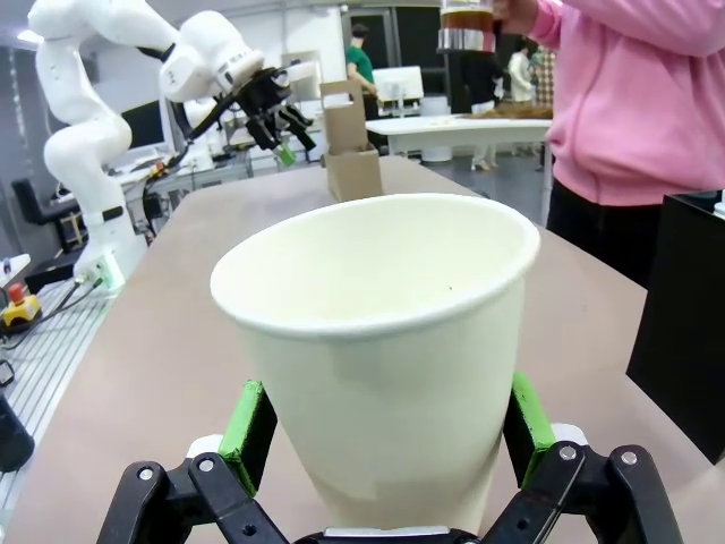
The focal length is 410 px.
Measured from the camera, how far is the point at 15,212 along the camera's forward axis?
2.98m

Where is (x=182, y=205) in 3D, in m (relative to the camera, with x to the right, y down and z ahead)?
(-0.436, -0.182, 0.924)

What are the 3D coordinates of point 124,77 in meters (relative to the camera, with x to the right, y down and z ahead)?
(-3.713, -3.157, 5.099)

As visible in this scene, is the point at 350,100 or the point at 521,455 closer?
the point at 521,455

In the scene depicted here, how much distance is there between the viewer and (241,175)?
227.0 cm

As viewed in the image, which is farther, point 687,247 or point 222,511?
point 687,247

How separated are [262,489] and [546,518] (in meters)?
0.20

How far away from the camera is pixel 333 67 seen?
5913 millimetres

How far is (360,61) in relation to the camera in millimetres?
4128

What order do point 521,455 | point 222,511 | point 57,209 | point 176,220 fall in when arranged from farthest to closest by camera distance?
1. point 57,209
2. point 176,220
3. point 521,455
4. point 222,511

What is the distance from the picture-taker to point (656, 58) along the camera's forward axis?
1.212ft

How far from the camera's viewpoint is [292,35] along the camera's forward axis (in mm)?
5580

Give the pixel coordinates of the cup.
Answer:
(385, 341)

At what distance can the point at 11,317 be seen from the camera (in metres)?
0.70

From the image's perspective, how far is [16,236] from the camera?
9.842ft

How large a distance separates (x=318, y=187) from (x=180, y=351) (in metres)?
0.60

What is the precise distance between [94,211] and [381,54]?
6.21 meters

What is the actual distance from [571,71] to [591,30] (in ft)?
0.25
